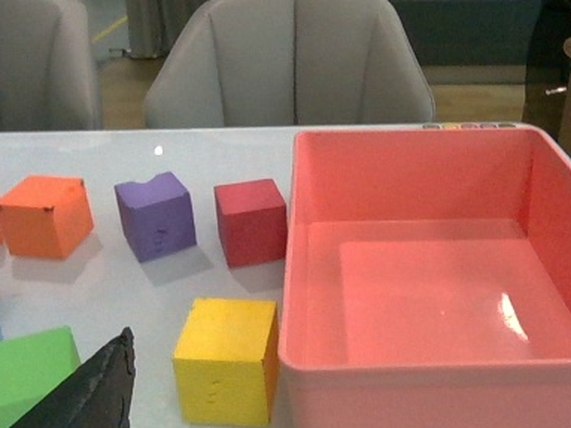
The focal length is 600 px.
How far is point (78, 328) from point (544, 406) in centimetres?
36.8

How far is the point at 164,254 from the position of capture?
0.589 m

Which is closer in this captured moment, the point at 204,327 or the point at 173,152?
the point at 204,327

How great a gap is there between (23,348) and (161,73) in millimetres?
657

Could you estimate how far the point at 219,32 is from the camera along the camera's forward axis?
1009mm

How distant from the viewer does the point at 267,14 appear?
3.339ft

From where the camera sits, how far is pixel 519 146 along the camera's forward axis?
22.77 inches

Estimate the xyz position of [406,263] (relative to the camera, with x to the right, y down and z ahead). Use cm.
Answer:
(11.5, 4.7, 56.2)

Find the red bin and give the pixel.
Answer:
(471, 352)

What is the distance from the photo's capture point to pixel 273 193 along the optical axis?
0.567 metres

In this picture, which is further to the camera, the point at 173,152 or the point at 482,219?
the point at 173,152

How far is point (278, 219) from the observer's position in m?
0.551

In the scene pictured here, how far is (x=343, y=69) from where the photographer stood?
1.014 meters

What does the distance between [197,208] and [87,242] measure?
0.406 ft

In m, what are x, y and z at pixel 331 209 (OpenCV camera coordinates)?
(0.049, -0.005, 0.622)

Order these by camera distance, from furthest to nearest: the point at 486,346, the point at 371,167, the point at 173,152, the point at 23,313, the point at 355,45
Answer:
the point at 355,45
the point at 173,152
the point at 371,167
the point at 23,313
the point at 486,346

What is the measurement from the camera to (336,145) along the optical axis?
588 millimetres

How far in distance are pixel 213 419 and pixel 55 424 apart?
34.8cm
